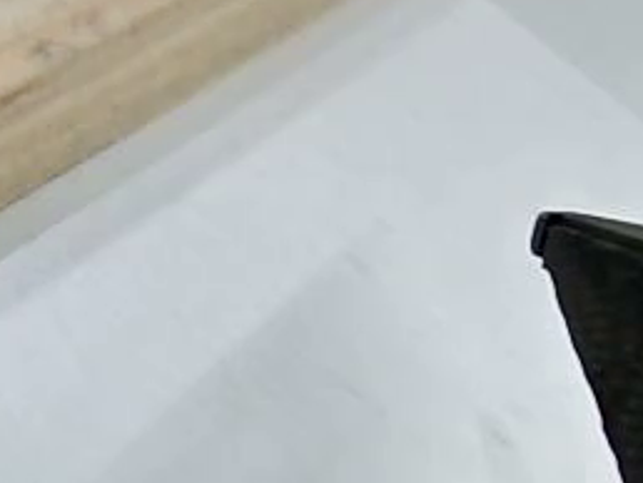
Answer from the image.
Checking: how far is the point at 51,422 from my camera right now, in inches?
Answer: About 4.5 inches
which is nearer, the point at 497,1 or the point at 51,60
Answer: The point at 51,60
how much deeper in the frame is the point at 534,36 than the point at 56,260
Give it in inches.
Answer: About 1.9 inches
